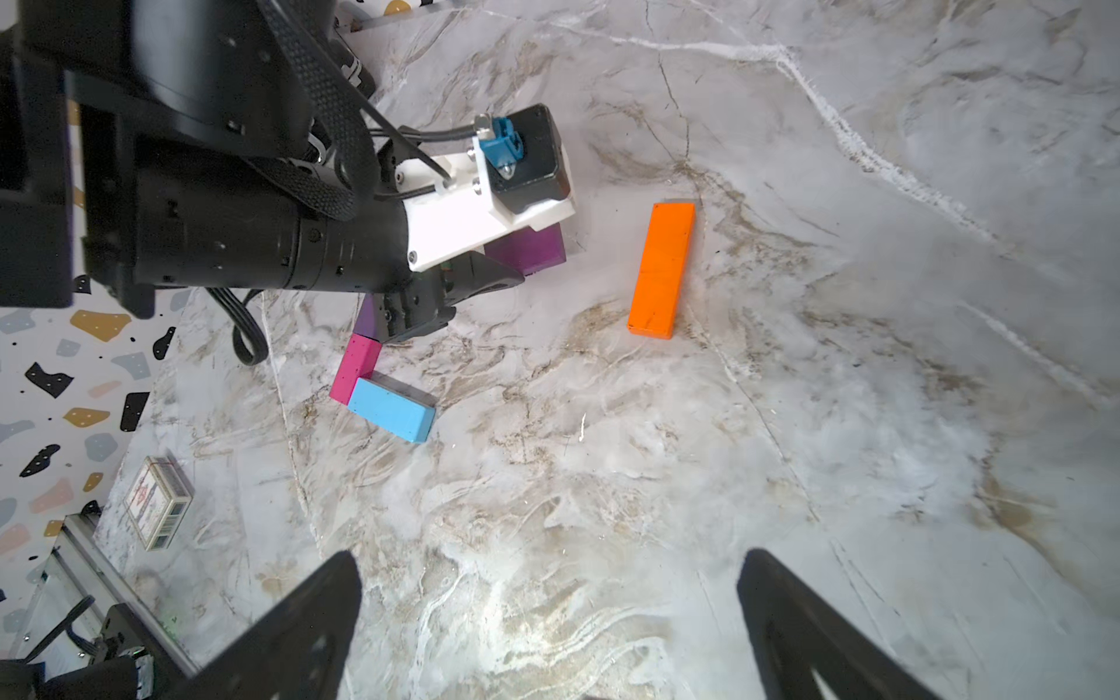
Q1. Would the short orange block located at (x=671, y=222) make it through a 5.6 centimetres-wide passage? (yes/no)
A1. yes

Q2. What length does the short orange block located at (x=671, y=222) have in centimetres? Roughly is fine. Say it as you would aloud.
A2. nine centimetres

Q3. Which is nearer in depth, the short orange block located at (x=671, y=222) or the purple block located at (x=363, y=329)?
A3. the short orange block

